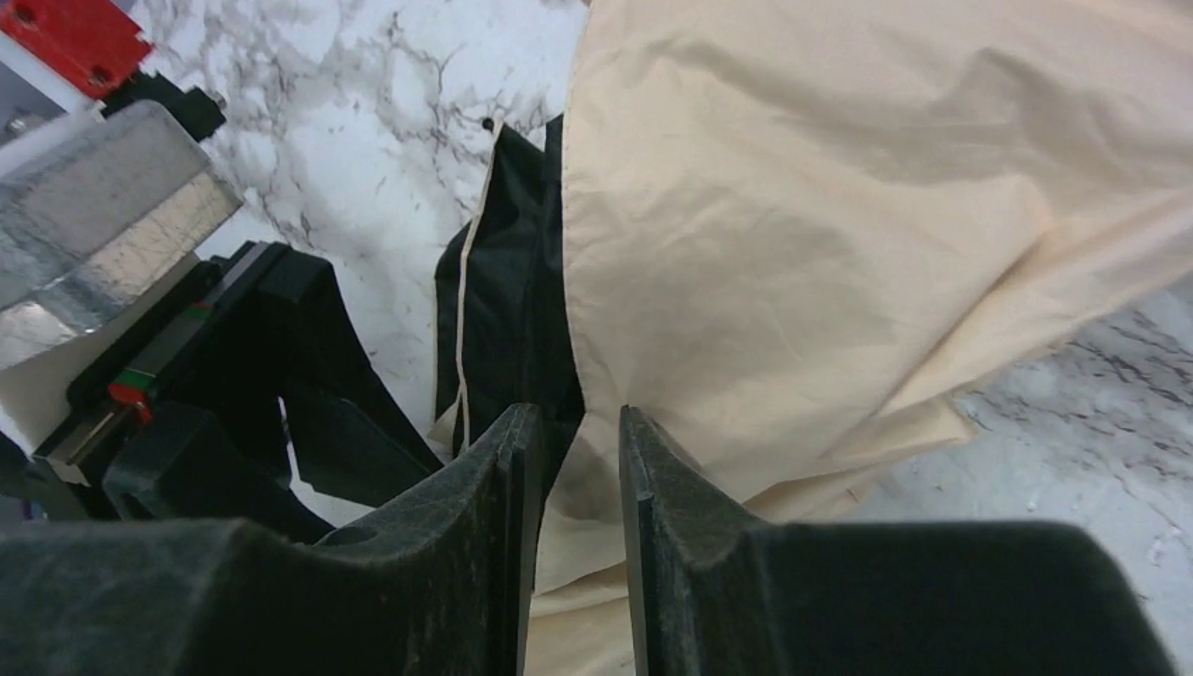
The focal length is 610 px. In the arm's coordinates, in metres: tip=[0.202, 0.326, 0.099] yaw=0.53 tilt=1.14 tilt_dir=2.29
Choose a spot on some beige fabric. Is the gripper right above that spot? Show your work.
Beige fabric: at (879, 179)
Where the gripper would land: (679, 441)
Offset right in the image ≈ 0.072 m
Offset up in the image ≈ 0.046 m
Image right, in the arm's axes = (cos(yaw), sin(yaw)) = (cos(0.53), sin(0.53)) = (0.863, 0.506)
Image up, in the arm's axes = (-sin(yaw), cos(yaw)) = (-0.506, 0.863)
Move = offset right × image right + offset up × image up = 0.072 × (0.863, 0.506) + 0.046 × (-0.506, 0.863) = (0.039, 0.076) m
New position = tip + move = (0.202, 0.326) + (0.039, 0.076) = (0.241, 0.402) m
Distance to move = √(0.039² + 0.076²) = 0.085 m
Lined up (within 0.02 m)? 0.085 ≥ 0.02, so no
